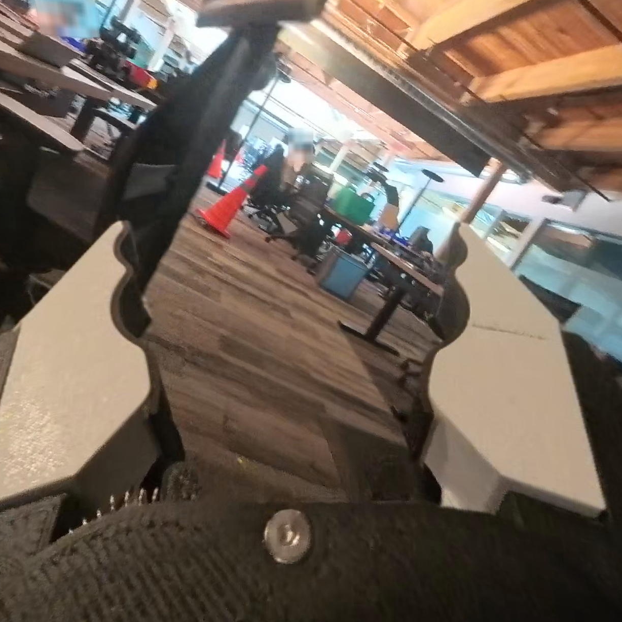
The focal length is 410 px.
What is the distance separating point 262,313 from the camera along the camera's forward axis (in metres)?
2.381

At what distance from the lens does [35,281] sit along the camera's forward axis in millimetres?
982

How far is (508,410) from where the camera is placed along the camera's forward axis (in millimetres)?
74

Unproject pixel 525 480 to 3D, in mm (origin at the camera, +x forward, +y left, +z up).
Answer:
(66, -31, -24)

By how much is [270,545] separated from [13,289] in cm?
111.5

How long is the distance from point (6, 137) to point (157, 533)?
2.539 feet

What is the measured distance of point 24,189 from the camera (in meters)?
0.635

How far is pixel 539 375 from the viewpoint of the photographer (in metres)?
0.080

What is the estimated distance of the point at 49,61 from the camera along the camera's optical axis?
944 mm

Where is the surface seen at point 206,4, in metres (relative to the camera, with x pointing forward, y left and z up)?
(0.333, 0.097, 0.285)

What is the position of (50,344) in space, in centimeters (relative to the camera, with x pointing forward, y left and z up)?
(8.2, 5.3, -0.6)

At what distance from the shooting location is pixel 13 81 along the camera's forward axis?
85.9cm

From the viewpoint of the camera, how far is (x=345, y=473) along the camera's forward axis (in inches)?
58.22

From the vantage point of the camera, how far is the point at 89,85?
106.7cm
